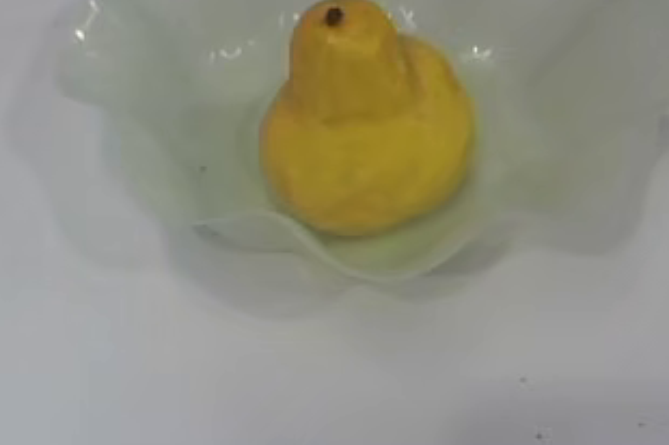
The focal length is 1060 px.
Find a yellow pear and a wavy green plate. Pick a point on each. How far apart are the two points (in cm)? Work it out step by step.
Yellow pear: at (367, 124), depth ≈ 34.6 cm
Wavy green plate: at (581, 14), depth ≈ 40.7 cm
Difference across the image ≈ 10.5 cm
Depth difference = 40.7 - 34.6 = 6.1 cm
Straight-line distance = √(difference across the image² + depth difference²) = √(10.5² + 6.1²) = 12.1 cm
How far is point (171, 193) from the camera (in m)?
0.361
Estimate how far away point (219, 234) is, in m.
0.390
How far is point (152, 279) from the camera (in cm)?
38.4
